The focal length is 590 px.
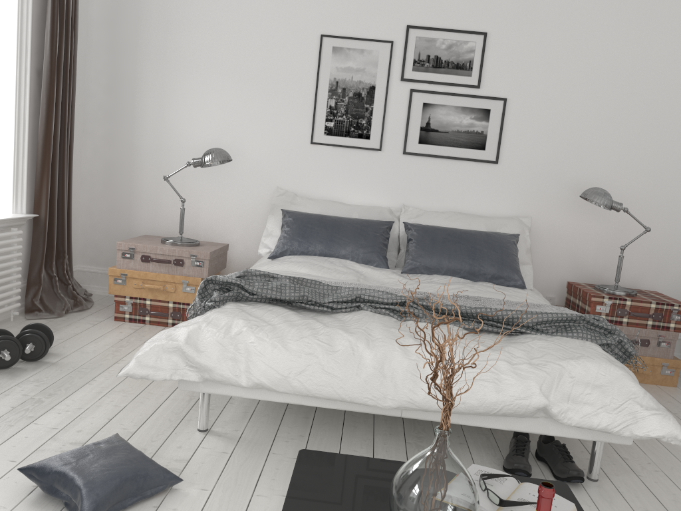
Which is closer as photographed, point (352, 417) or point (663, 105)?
point (352, 417)

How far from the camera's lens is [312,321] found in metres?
2.56

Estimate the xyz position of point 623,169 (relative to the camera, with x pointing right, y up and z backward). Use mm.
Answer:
(2121, 645, -4420)

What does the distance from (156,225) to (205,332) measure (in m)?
2.52

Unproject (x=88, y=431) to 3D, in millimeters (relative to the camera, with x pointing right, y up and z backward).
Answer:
(-1045, -730, -2448)

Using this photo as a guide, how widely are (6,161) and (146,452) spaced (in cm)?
250

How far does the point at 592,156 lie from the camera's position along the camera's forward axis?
4422 mm

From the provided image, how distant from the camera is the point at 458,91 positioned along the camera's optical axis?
4.42 meters

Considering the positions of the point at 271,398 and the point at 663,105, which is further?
the point at 663,105

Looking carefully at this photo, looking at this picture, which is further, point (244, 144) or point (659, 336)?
point (244, 144)

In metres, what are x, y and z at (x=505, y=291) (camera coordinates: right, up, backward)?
(0.99, -0.22, -3.56)

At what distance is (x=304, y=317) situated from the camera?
2.66 meters

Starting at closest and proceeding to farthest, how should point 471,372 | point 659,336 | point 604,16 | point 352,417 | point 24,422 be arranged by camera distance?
1. point 471,372
2. point 24,422
3. point 352,417
4. point 659,336
5. point 604,16

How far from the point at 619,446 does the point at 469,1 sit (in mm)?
3182

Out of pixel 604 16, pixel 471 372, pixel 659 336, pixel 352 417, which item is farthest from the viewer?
pixel 604 16

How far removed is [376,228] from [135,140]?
81.0 inches

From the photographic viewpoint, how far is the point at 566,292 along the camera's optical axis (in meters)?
4.57

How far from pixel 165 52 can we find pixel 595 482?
4026mm

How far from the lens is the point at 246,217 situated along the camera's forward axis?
183 inches

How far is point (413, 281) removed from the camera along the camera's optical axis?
3728mm

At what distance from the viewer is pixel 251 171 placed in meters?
4.59

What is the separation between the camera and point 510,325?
108 inches

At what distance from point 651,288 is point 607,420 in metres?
2.71
